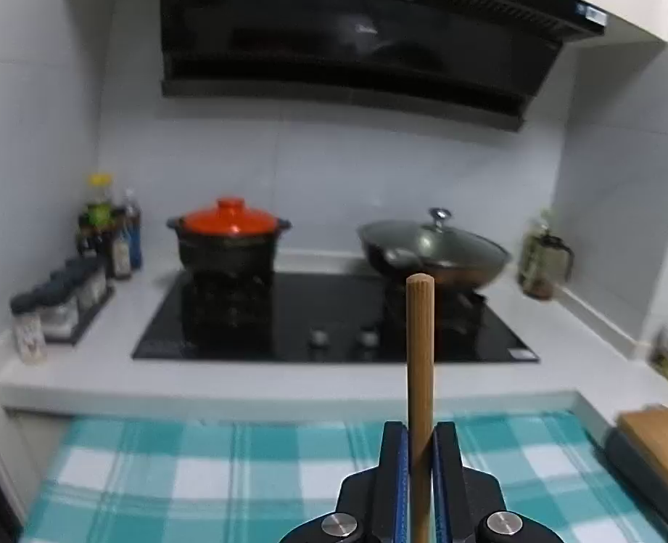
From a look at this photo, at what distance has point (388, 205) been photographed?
1159 millimetres

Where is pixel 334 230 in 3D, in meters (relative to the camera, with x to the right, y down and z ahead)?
(-0.001, -0.107, 1.173)

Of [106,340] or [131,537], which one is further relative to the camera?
[106,340]

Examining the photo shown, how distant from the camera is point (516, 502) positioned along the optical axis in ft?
1.667

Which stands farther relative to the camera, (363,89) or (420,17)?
(363,89)

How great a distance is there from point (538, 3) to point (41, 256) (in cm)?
106.4

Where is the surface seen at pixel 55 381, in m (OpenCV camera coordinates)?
(-0.458, 0.157, 0.606)

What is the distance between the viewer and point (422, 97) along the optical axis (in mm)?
979

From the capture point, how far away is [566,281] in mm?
1089

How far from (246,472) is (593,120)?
3.688ft

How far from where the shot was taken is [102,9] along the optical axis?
0.836 meters

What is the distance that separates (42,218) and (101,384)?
38.5cm

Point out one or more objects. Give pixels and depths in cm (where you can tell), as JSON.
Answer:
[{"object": "wooden chopstick", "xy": [419, 364]}, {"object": "black hob", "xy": [332, 320]}, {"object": "teal checked cloth", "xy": [164, 494], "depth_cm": 49.6}, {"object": "orange-lidded pot", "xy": [229, 241], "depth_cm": 79.5}, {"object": "lidded wok", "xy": [433, 255], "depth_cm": 80.7}]

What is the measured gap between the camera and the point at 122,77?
973 mm

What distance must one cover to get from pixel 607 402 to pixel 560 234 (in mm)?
601

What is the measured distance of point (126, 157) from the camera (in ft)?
3.413

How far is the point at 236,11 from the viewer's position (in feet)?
2.589

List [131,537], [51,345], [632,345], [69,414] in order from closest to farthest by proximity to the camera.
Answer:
[131,537] → [69,414] → [51,345] → [632,345]
